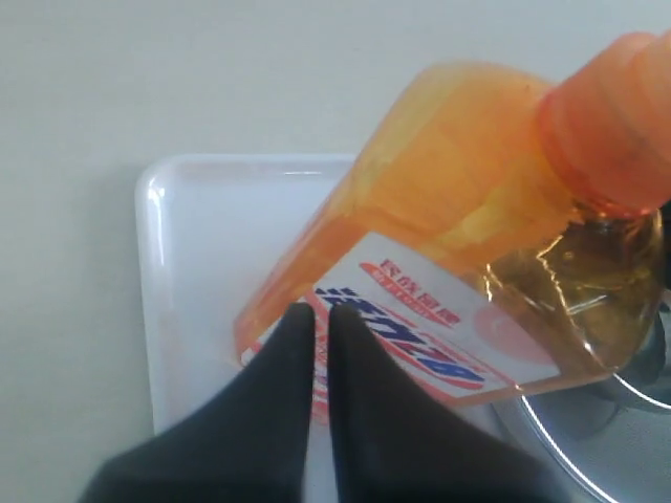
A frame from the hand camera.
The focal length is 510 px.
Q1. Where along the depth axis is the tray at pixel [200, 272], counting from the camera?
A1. About 317 millimeters from the camera.

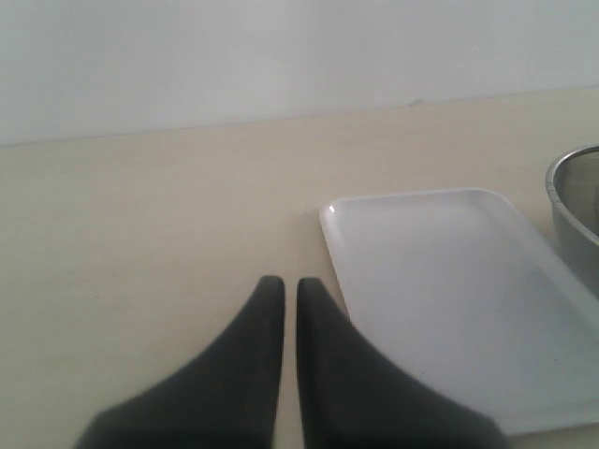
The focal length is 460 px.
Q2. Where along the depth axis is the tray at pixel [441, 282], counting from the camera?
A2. About 396 millimeters from the camera.

